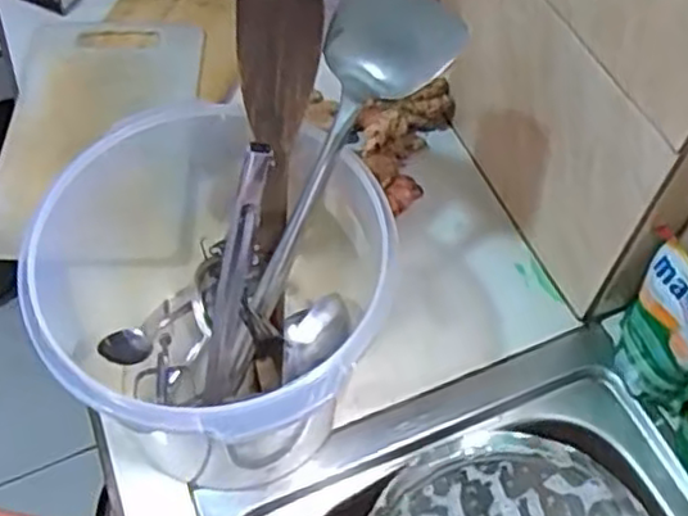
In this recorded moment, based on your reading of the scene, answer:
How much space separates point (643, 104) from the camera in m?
0.593

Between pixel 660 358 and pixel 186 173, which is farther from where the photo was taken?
pixel 186 173

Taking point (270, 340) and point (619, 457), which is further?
point (619, 457)

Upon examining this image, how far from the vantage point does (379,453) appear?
0.722m

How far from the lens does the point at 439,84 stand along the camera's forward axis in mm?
870

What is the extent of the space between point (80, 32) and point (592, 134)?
61.1cm

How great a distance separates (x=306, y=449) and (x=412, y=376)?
0.117m

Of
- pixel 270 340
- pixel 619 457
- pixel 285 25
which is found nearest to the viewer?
pixel 285 25

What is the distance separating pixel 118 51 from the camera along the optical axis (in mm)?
944

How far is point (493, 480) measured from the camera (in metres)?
0.637

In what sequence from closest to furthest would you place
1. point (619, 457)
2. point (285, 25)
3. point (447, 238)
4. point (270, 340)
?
1. point (285, 25)
2. point (270, 340)
3. point (619, 457)
4. point (447, 238)

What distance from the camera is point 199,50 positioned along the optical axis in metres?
0.951

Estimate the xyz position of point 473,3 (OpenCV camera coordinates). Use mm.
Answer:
(146, -289, 894)

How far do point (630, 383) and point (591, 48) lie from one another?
30.5 centimetres

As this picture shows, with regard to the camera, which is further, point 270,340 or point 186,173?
point 186,173

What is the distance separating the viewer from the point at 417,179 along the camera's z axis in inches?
33.33

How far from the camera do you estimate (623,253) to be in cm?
69.2

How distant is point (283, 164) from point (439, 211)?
0.871 feet

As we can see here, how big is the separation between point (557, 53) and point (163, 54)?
1.605ft

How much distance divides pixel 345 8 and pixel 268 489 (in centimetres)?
39.9

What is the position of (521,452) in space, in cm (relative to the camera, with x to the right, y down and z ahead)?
(13.8, 14.9, 65.3)

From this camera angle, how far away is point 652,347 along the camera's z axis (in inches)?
27.92

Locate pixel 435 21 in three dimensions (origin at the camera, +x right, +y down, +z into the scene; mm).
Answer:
(67, -172, 574)
